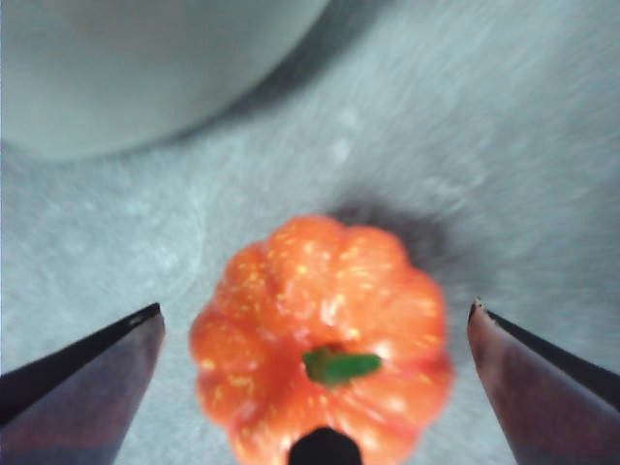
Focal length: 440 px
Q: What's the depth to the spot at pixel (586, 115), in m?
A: 0.170 metres
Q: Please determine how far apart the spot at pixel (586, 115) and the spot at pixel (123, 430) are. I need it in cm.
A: 18.9 centimetres
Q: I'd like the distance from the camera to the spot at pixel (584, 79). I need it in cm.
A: 17.1 centimetres
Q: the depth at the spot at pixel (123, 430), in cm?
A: 10.8 centimetres
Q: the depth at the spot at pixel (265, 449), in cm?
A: 12.3 centimetres
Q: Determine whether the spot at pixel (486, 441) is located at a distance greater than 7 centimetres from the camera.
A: yes
